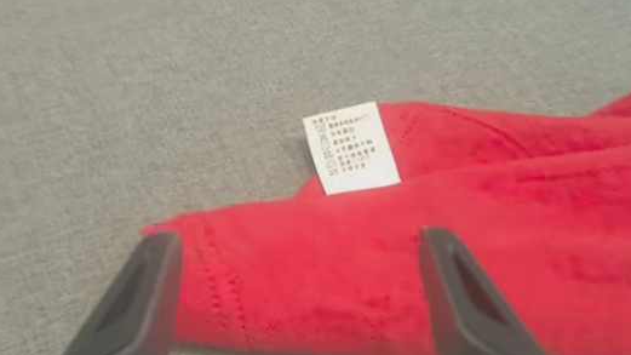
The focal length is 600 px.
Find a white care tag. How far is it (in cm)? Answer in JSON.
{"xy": [346, 138], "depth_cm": 19.5}
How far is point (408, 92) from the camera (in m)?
0.232
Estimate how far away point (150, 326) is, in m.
0.082
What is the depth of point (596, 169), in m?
0.186
